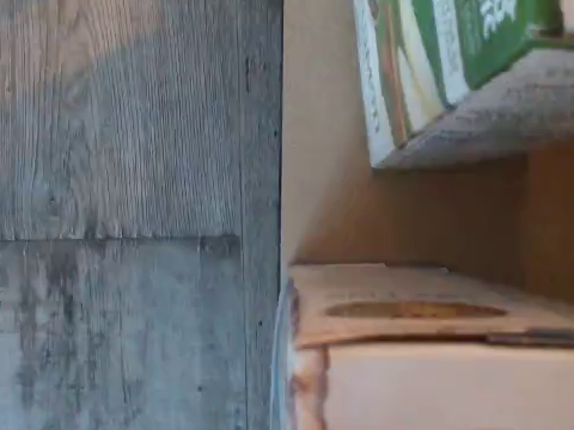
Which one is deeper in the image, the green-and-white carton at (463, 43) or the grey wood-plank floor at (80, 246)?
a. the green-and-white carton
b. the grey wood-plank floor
b

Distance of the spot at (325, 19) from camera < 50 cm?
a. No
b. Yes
b

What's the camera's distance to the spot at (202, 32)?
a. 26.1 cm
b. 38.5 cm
b

